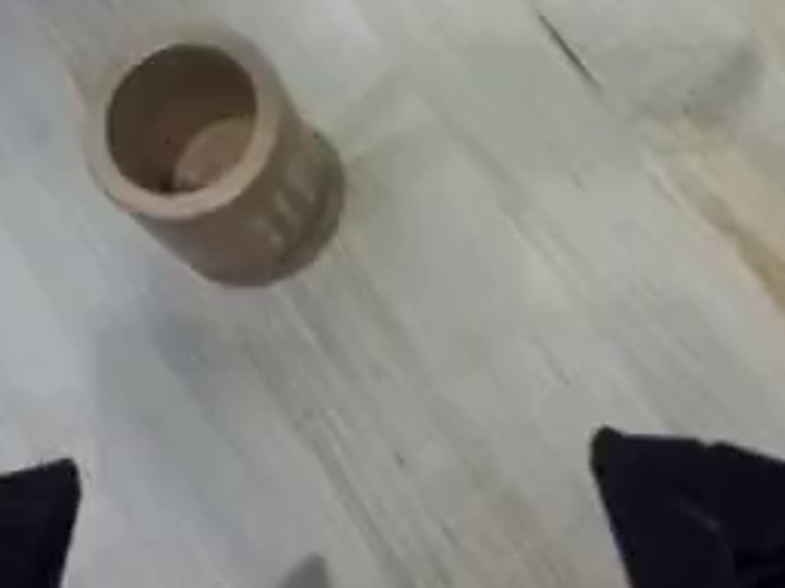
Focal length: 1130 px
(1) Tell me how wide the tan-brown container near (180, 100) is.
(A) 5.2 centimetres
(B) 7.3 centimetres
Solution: A
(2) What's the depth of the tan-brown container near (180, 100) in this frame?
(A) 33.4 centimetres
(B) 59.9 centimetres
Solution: A
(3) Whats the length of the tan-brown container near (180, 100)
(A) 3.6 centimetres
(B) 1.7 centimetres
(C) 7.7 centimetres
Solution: C
